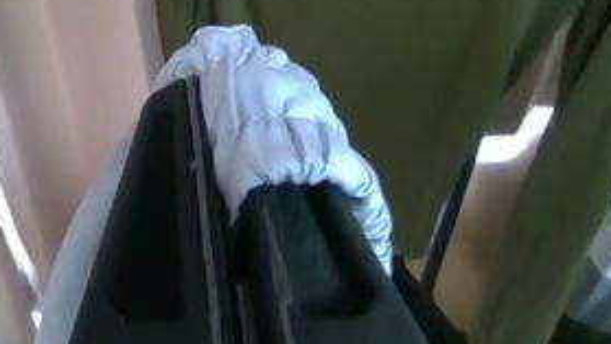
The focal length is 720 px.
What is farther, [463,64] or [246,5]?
[246,5]

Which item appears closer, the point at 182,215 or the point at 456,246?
the point at 182,215

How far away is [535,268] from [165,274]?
0.625 meters

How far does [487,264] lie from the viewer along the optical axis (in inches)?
49.48

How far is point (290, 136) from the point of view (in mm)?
110

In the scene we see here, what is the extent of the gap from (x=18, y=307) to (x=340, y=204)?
972mm

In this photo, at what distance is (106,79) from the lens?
80.7 cm

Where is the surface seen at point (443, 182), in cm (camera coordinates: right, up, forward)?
(12.2, -0.9, 70.7)

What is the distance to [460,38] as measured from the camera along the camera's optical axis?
606 millimetres

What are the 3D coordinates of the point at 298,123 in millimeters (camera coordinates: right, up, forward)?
(-2, 7, 112)

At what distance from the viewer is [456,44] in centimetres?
61.2

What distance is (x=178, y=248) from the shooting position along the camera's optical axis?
9.3cm

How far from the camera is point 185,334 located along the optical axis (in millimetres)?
82

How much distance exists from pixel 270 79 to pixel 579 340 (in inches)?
42.53

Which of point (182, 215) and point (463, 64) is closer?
point (182, 215)

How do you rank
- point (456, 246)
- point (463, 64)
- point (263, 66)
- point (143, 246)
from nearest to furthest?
point (143, 246)
point (263, 66)
point (463, 64)
point (456, 246)

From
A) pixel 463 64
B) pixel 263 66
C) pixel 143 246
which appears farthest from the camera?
pixel 463 64

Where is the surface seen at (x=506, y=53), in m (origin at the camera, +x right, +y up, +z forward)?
(0.149, 0.091, 0.588)

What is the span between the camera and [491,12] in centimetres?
57.5

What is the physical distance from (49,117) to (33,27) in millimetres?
126

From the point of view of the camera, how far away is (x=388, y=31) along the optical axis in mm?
650

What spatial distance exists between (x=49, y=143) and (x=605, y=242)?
646mm
